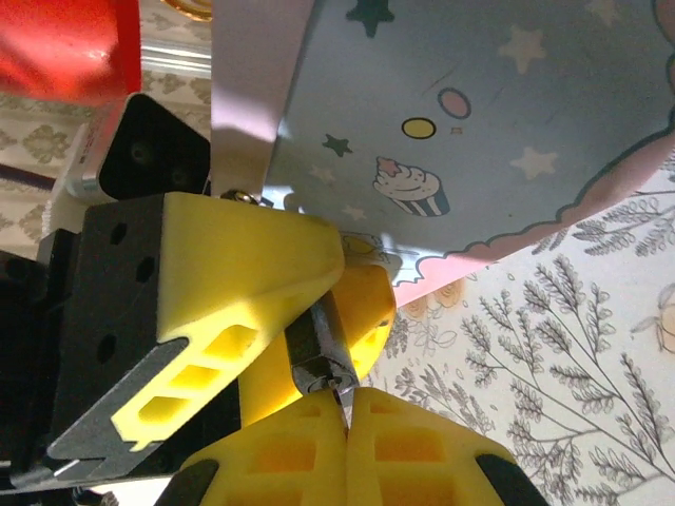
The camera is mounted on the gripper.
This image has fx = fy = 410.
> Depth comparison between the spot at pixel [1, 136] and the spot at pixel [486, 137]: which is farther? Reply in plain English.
Seen from the camera, of the spot at pixel [1, 136] and the spot at pixel [486, 137] the further one is the spot at pixel [1, 136].
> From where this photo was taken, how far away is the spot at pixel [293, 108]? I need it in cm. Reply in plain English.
The distance between the lens and the spot at pixel [293, 108] is 7.8 centimetres.
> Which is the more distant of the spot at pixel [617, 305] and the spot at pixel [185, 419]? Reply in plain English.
Of the two, the spot at pixel [617, 305] and the spot at pixel [185, 419], the farther is the spot at pixel [617, 305].
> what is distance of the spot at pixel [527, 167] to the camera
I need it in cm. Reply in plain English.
The camera is separated from the spot at pixel [527, 167] by 7.4 centimetres.
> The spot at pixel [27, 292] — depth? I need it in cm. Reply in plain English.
Judging by eye, the spot at pixel [27, 292] is 11.3 centimetres from the camera.
